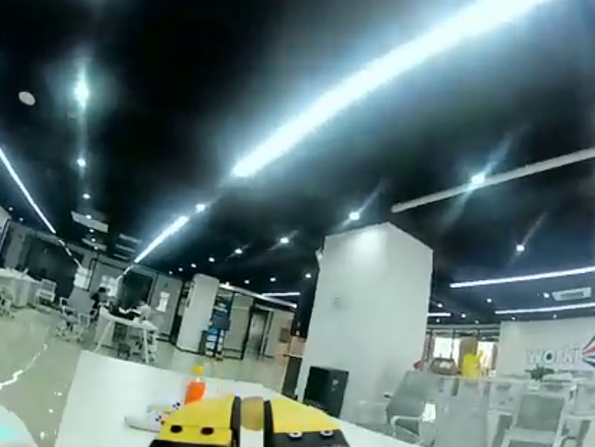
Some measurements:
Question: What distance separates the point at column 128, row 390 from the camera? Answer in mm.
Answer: Around 908 millimeters

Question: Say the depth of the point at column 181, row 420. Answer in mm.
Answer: Around 74 millimeters

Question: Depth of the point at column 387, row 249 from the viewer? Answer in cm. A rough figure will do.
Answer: Around 325 centimeters

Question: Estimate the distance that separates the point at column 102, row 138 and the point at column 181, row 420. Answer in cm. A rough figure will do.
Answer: Around 374 centimeters

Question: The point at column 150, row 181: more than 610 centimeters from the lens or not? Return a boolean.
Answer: False

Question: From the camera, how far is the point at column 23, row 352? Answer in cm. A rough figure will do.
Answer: Around 259 centimeters

